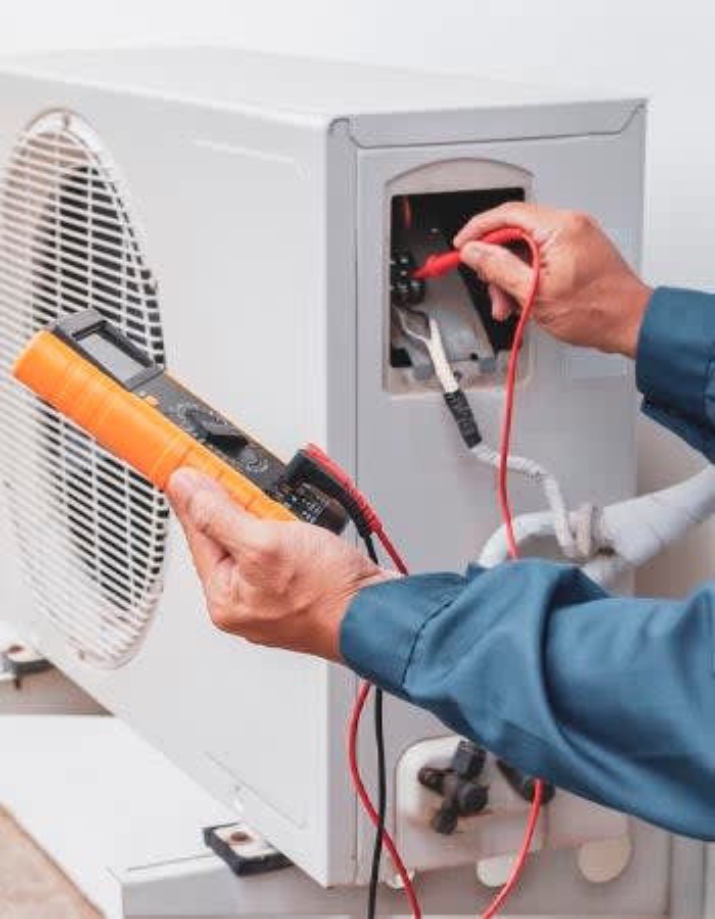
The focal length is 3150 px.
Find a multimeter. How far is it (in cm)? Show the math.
Position in the image: (160, 419)
Endpoints: (33, 342), (340, 529)
Size in pixels = √((340 - 33)² + (529 - 342)²) = 359 px
Physical size ≈ 18.0 cm
Depth = focal length × physical size / size in pixels = 3150 × 18.0 / 359 = 157.9 cm
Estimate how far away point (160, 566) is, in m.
1.842
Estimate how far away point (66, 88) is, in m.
1.853
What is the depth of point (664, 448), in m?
1.901
